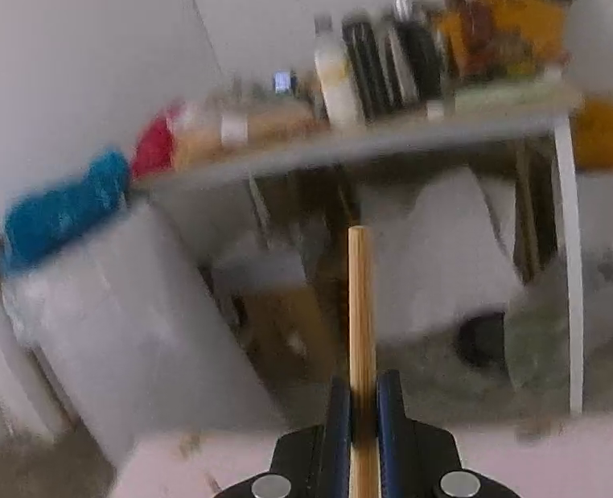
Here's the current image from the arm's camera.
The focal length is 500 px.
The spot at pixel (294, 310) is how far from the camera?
142.1cm
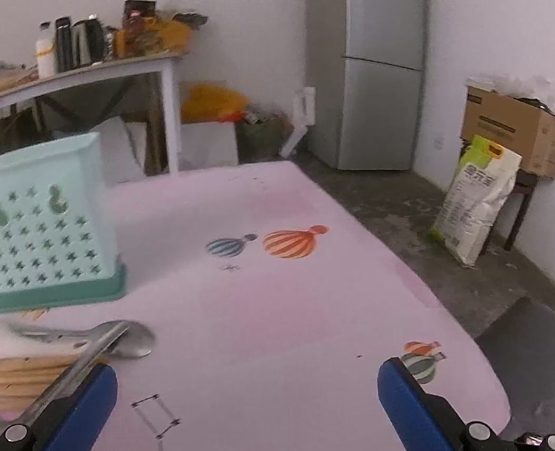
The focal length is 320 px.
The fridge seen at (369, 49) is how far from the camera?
167.1cm
